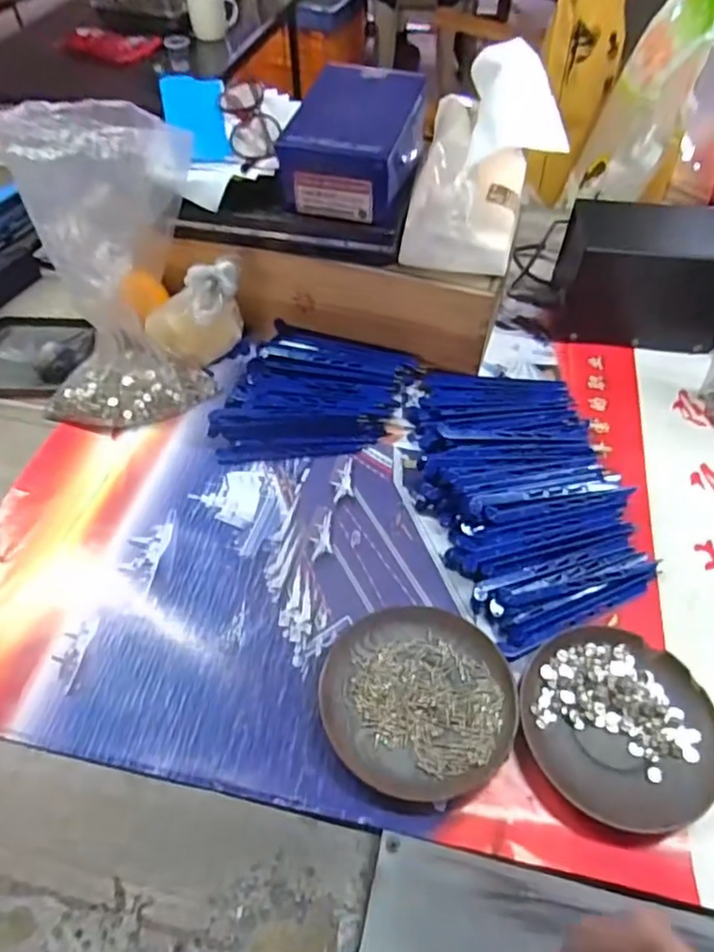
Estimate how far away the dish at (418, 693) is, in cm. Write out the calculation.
Edge pixels: (318, 706), (517, 706)
Actual size ≈ 12.4 cm
Size in the image = 517 - 318 = 199 px
Focal length ≈ 600 px
Depth = focal length * actual size / size in the image = 600 * 12.4 / 199 = 37.4 cm
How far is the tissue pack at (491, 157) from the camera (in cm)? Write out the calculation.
Edge pixels: (521, 38), (451, 272)
Actual size ≈ 20.1 cm
Size in the image = sqrt((521 - 451)^2 + (272 - 38)^2) = 244 px
Depth = focal length * actual size / size in the image = 600 * 20.1 / 244 = 49.4 cm
